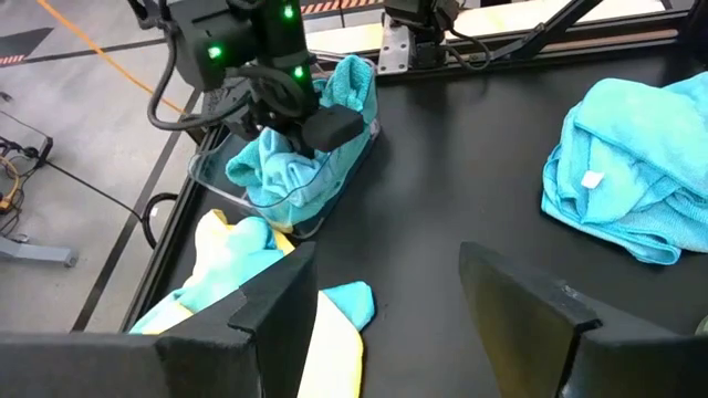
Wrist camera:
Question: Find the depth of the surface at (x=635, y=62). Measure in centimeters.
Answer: 50.3 centimeters

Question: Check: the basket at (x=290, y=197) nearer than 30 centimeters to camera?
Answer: Nope

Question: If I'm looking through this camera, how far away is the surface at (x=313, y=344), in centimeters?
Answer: 37.2 centimeters

